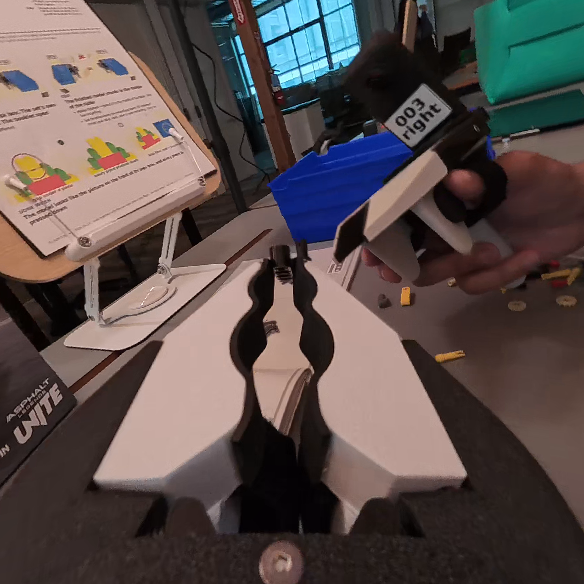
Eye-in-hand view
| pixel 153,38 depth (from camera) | 185.8 in. |
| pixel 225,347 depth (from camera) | 3.6 in. |
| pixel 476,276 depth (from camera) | 10.1 in. |
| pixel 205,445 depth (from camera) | 2.7 in. |
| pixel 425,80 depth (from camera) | 10.4 in. |
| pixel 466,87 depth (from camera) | 93.3 in. |
